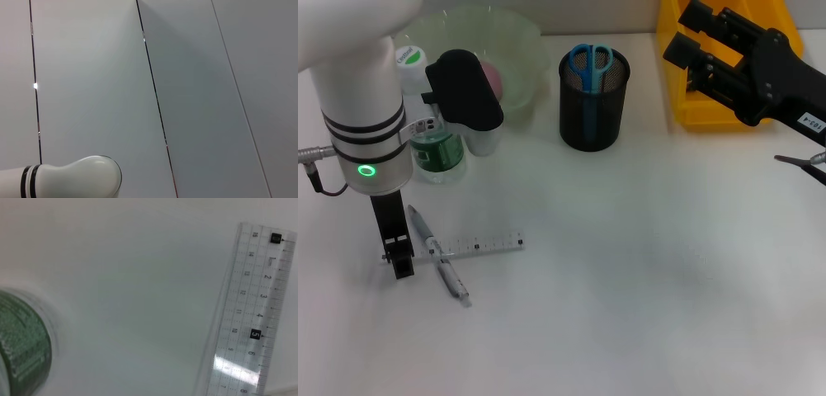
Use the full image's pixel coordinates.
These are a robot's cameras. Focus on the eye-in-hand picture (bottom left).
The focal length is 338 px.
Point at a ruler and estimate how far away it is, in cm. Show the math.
Location: (251, 340)
Edges: (216, 338), (272, 350)
Size in the image = √((272 − 216)² + (350 − 338)²) = 57 px
Actual size ≈ 3.0 cm
Distance from the camera = focal length × actual size / size in the image = 338 × 3.0 / 57 = 17.8 cm
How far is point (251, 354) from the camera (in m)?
0.180
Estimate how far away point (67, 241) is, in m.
0.174
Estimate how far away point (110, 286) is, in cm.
17.7
